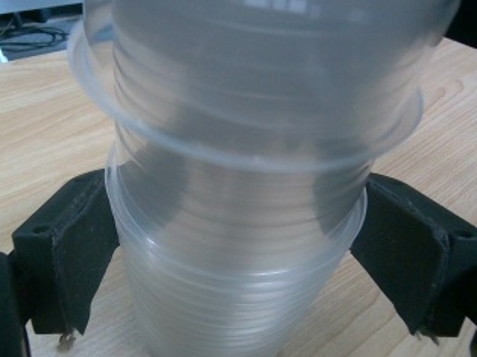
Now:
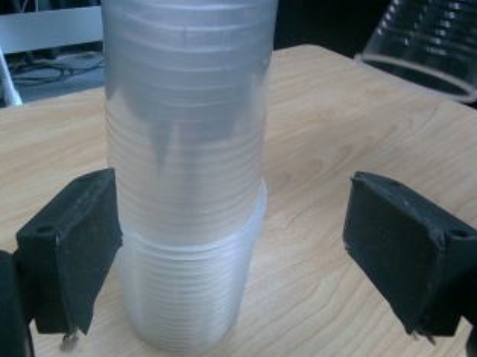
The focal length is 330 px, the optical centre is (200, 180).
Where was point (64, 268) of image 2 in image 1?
on the gripper
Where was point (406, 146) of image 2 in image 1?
[460, 113]
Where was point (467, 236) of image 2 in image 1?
on the gripper
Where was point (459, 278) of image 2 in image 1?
on the gripper
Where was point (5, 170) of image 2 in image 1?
out of view
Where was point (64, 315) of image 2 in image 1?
on the gripper
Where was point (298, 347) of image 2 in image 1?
out of view
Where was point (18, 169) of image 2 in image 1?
out of view
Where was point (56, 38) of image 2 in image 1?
out of view
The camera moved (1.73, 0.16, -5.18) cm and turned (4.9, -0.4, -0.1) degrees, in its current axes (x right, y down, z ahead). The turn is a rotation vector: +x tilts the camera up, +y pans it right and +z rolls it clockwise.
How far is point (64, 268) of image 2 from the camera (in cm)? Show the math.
Same point in image 1: it moves with the camera, so can't triangulate
Estimated depth ≈ 6.7 cm
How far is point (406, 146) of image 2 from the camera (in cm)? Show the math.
Same point in image 1: (460, 113)
Lens distortion: small
Without the rotation = (460, 113) rotated by (-4.9, 0.4, 0.1) degrees = (460, 142)
Shift in x = 460 − 406 = 54 px
Pixels from centre = 460 − 200 = 260 px
Depth = (focal length × move right − pixels from centre × move ahead) / shift = (330 × 1.73 − 260 × (-5.18)) / 54 = (570.9 − (-1346.8)) / 54 = 1917.7 / 54 = 35.5 cm
